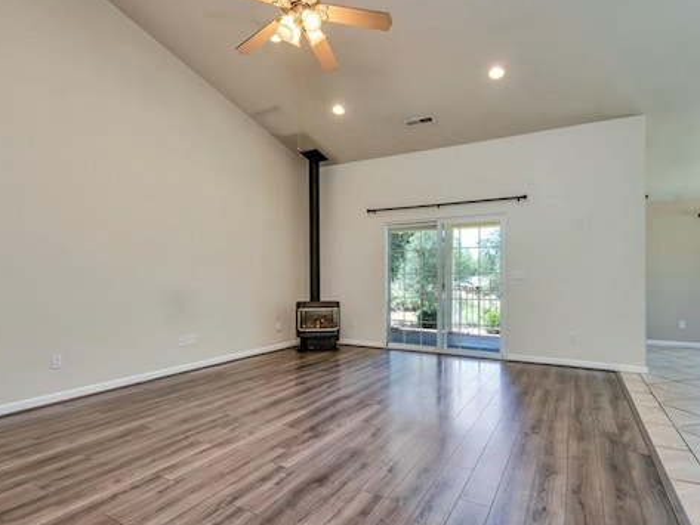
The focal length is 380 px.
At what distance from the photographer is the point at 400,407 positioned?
3.40 metres

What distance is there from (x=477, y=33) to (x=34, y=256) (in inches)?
185

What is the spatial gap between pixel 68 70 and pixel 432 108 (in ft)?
13.1

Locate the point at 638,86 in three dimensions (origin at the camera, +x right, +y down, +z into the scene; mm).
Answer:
(3150, -1921, 3972)

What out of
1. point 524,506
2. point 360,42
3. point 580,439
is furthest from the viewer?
point 360,42

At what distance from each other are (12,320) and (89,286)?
0.64 m

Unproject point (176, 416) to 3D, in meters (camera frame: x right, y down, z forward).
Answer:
(-1.45, 1.29, 3.27)

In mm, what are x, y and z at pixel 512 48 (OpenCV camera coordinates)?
(1695, -2228, 3847)

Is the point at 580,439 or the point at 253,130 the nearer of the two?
the point at 580,439

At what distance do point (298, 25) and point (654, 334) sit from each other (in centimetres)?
763

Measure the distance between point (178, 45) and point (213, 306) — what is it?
3.24 meters

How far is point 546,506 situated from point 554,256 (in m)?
3.72

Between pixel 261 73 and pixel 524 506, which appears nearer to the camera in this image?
pixel 524 506

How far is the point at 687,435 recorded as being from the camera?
2643 millimetres

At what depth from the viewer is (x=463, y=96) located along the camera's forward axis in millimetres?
4628

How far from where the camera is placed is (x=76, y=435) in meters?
2.92

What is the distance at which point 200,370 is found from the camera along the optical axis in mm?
4855

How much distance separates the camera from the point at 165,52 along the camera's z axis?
468 centimetres

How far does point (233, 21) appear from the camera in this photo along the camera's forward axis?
165 inches

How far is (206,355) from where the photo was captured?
505 centimetres

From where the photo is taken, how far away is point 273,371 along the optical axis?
15.6ft

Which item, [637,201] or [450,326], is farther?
[450,326]

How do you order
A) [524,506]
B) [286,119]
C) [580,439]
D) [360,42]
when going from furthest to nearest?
[286,119] > [360,42] > [580,439] > [524,506]
